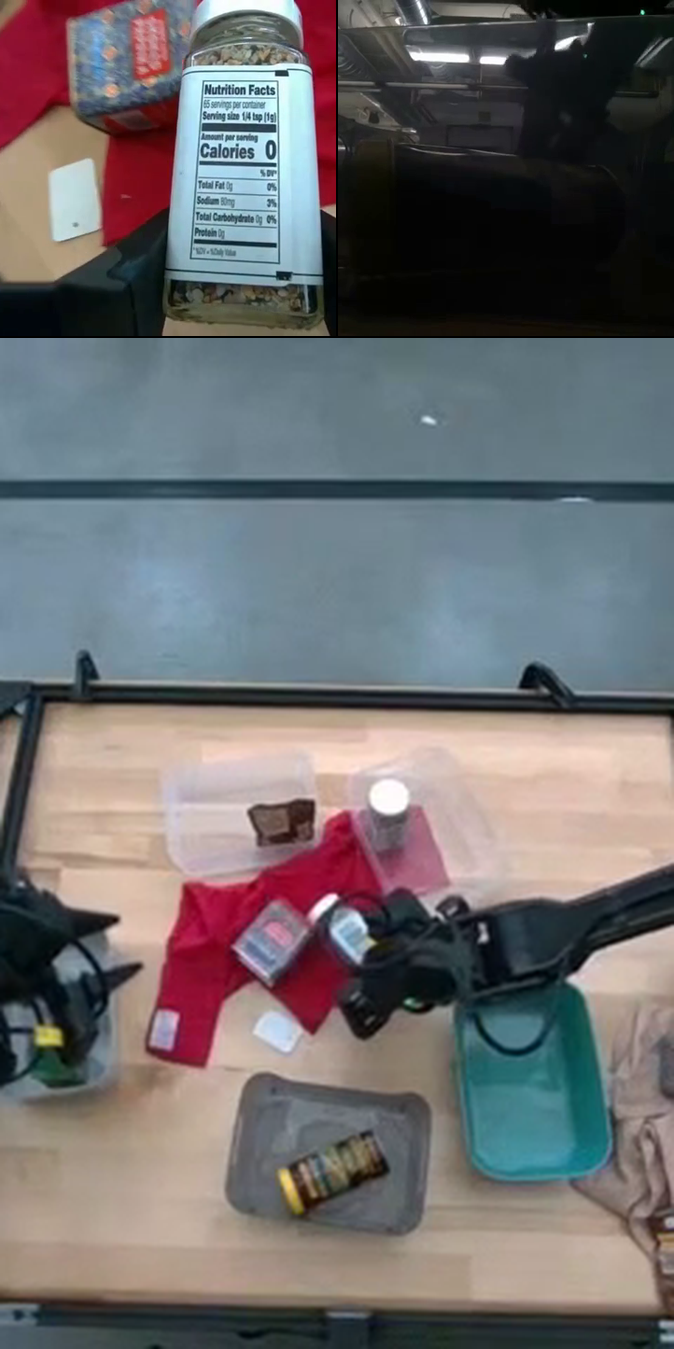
Prompt: Taking depth into account, what's the distance between the white-capped bottle located at (242, 168) and the surface at (310, 216), in meters?
Response: 0.023m

Prompt: Is the surface at (276, 94) nearer to the camera than the surface at (330, 57), or the other way round?
Response: the surface at (276, 94)

Prompt: Guess how far the white-capped bottle located at (242, 168) is from the lens. Use meters.
Response: 0.083m

Prompt: 0.036m: is the surface at (303, 104) farther than that from the camera? (Y/N)
Response: Y

Prompt: Estimate how far the surface at (303, 104) lies from the surface at (121, 122) in the physical scene. Use meters.
Response: 0.114m

Prompt: Find the real distance, not the image one, between the surface at (218, 51) and the surface at (330, 57). Use meters.
Response: 0.105m

Prompt: The surface at (121, 122) or the surface at (218, 51), farther from camera?
Response: the surface at (121, 122)

